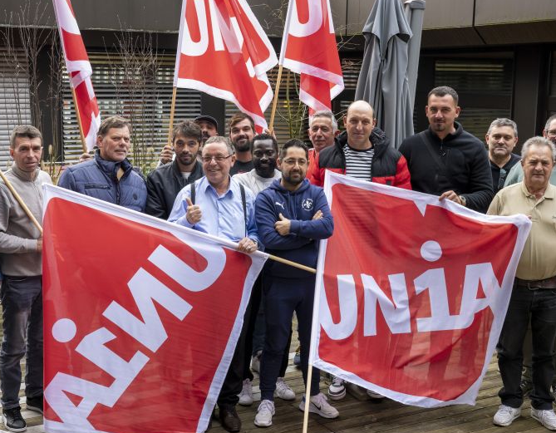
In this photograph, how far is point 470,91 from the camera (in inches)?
538

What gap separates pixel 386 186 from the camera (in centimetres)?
560

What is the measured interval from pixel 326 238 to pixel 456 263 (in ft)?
3.25

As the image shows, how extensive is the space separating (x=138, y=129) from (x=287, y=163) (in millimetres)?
9303

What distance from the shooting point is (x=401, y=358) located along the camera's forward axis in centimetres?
561

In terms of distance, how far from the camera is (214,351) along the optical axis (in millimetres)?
5244

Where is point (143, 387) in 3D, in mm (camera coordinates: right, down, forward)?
(-835, 1062, 4990)

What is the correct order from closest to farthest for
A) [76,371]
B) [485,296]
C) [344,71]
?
[76,371] < [485,296] < [344,71]

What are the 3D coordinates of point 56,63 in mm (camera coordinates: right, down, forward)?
(-3684, -2538, 13423)

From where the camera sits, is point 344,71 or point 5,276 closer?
point 5,276

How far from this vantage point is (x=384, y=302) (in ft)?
18.2

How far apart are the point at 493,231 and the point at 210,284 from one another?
200 cm

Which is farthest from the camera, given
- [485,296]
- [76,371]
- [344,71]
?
[344,71]

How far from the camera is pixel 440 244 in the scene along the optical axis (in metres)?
5.68

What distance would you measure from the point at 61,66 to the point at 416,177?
9088 millimetres

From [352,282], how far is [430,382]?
3.08ft

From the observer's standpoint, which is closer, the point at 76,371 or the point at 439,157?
the point at 76,371

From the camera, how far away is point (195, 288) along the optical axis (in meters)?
5.12

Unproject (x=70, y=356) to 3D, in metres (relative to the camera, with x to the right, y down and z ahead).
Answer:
(-1.24, 0.84, 4.80)

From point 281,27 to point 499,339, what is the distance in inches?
398

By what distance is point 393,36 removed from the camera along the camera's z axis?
696 centimetres

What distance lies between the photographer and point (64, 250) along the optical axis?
4.79 meters

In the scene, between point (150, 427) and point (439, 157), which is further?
point (439, 157)
